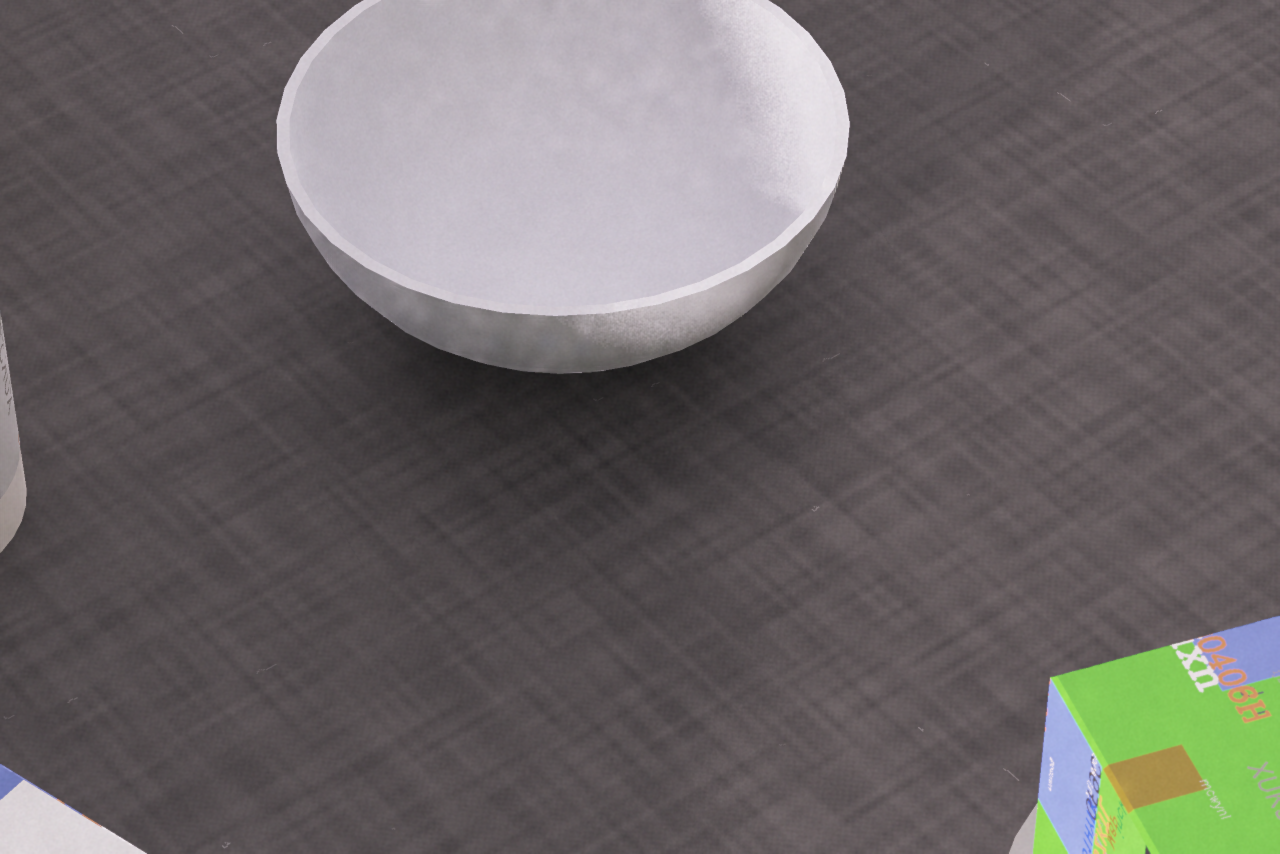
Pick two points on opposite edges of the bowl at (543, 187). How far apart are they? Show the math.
Real size ≈ 12.8 cm
Edge pixels: (288, 187), (837, 187)
Size in pixels = 837 − 288 = 549 px
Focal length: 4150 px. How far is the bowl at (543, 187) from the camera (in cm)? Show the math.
Depth = focal length × real size ÷ size in pixels = 4150 × 12.8 ÷ 549 = 96.8 cm
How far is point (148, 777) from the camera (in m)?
0.90
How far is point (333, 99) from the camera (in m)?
1.01
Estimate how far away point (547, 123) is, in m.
1.04
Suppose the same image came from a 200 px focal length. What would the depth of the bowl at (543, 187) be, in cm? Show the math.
Depth = focal length × real size ÷ size in pixels = 200 × 12.8 ÷ 549 = 4.7 cm
